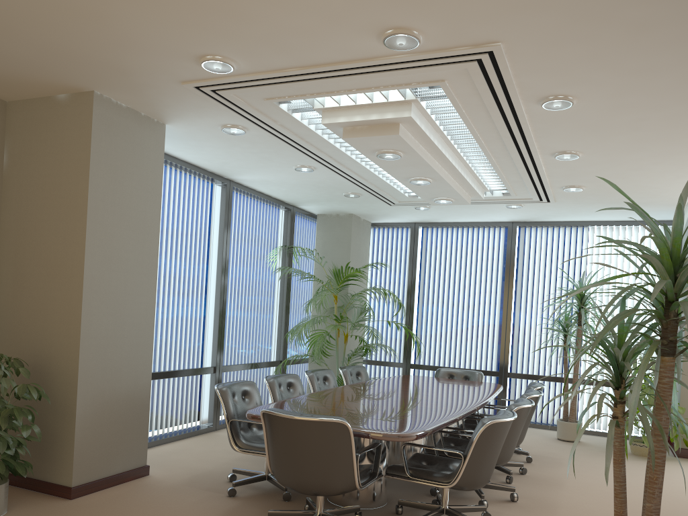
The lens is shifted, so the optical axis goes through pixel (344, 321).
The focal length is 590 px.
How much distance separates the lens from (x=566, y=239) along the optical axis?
28.5ft

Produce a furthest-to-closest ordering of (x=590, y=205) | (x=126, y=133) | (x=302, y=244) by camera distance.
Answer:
(x=302, y=244)
(x=590, y=205)
(x=126, y=133)

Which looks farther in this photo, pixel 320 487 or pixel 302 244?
pixel 302 244

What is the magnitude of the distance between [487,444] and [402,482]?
1.59 metres

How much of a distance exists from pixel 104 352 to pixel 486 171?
13.4 feet

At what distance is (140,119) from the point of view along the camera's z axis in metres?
4.83

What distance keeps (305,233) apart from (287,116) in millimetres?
4668

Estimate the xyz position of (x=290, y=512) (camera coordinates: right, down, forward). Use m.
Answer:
(-0.37, 1.31, 4.07)

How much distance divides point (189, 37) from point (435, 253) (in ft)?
21.4

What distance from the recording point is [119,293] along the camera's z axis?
15.5ft

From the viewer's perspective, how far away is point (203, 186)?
6934 millimetres

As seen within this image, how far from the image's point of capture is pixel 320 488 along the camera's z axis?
3.76 meters

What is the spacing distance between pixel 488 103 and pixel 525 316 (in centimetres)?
529

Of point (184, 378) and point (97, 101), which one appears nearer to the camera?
point (97, 101)

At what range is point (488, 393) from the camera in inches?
249

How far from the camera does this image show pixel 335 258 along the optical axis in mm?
9096

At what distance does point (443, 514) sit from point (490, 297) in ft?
17.0

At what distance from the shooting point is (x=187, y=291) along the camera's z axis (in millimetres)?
6777

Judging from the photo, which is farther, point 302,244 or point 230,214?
point 302,244

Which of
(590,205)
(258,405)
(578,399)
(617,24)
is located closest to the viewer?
(617,24)

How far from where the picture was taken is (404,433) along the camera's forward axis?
12.6 ft

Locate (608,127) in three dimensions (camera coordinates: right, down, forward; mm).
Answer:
(2027, -1480, 4544)

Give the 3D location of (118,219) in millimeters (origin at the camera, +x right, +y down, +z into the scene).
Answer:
(-1782, -803, 4683)
